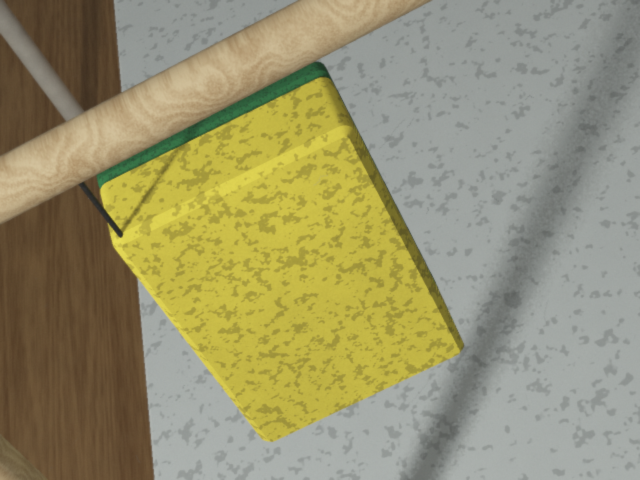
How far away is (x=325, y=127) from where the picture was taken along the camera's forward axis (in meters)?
0.354

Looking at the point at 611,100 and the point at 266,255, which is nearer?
the point at 266,255

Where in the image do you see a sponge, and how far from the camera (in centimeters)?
(281, 255), 37.5 centimeters

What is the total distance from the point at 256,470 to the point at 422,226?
0.149 m

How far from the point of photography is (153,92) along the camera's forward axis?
327mm

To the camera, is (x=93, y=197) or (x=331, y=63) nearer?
(x=93, y=197)

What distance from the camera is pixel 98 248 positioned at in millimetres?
1822

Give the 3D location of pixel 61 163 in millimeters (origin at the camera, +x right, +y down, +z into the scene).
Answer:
(-60, -18, 329)

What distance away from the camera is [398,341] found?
412 millimetres

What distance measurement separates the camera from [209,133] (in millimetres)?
368

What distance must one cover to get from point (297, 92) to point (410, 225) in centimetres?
35.3

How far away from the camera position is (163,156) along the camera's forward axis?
14.53 inches

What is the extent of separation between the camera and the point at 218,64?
32.6cm

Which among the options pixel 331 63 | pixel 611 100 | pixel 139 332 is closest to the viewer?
pixel 611 100

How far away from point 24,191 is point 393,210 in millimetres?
100

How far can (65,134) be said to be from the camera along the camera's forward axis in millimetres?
329

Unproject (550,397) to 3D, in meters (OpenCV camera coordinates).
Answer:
(0.101, 0.069, 0.623)

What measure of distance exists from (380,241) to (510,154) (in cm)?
34.9
